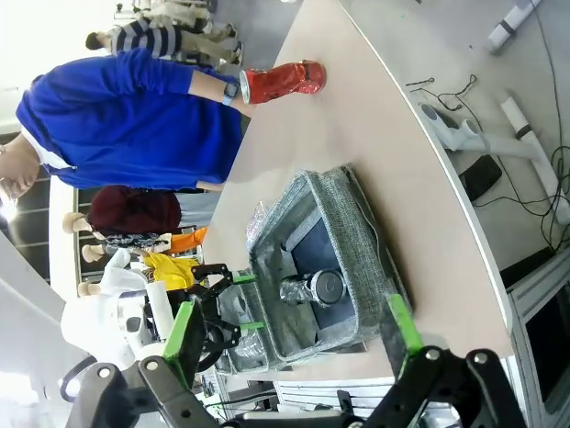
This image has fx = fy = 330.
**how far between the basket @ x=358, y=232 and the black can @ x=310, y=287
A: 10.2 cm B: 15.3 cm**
B

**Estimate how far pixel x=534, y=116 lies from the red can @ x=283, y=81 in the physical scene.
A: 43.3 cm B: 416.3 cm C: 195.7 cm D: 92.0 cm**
D

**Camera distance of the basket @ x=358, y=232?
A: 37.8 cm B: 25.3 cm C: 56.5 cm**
A

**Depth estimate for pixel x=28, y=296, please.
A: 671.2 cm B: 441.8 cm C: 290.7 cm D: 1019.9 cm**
C

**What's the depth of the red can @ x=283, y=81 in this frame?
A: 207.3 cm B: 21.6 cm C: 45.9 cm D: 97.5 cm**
C

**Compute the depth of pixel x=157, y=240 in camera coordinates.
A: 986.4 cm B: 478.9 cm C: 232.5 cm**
C

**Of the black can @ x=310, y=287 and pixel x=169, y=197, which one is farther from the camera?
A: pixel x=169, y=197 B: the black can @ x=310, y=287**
A

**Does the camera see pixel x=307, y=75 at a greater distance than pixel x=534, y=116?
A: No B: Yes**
A

